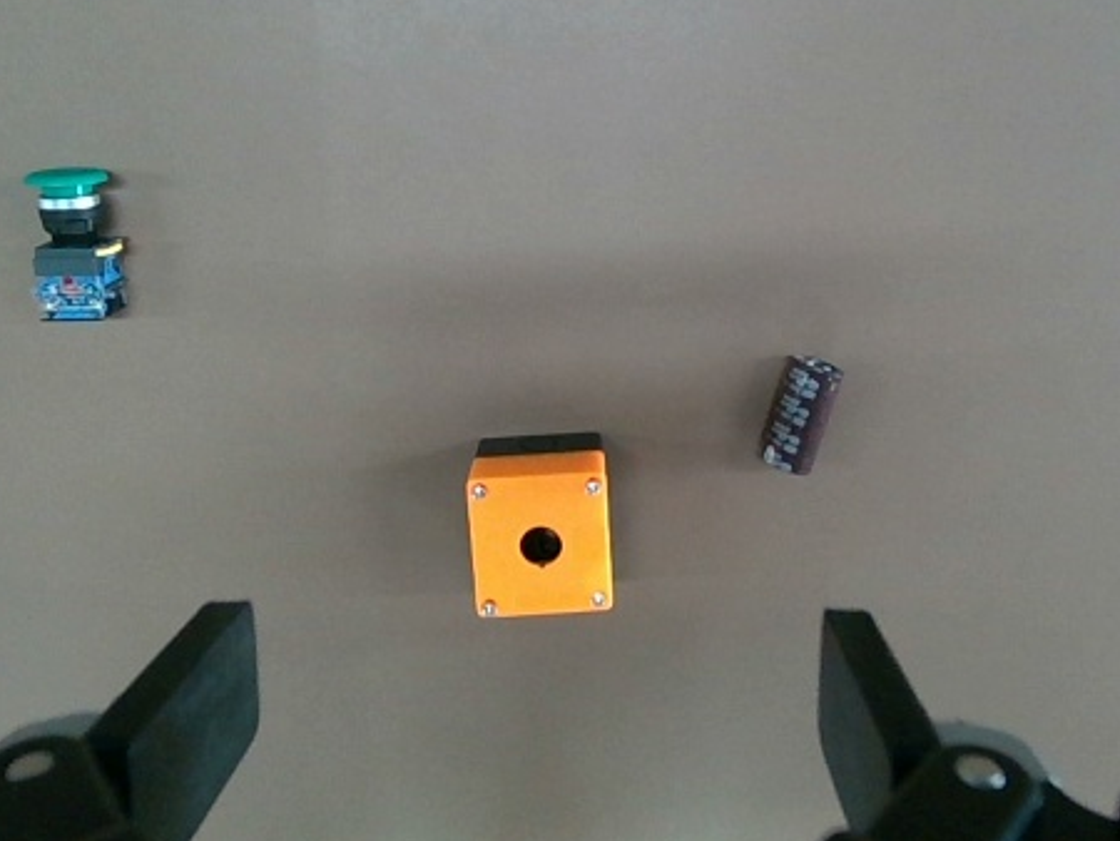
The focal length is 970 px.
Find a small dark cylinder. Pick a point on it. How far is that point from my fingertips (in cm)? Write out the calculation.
Where the fingertips would meet: at (547, 633), depth ≈ 16.4 cm
Small dark cylinder: at (802, 414), depth ≈ 53.1 cm
Forward = object depth - fingertip depth = 53.1 - 16.4 = 36.7 cm
Right of the fingertips ≈ 11.6 cm
Down from the fingertips ≈ 1.3 cm
Total distance = sqrt(forward^2 + right^2 + down^2) = sqrt(36.7^2 + 11.6^2 + 1.3^2) = 38.5 cm
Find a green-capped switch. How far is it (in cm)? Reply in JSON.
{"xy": [68, 242], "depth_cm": 49.8}
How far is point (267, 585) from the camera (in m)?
0.57
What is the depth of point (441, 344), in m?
0.54
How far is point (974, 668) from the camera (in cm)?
59.7
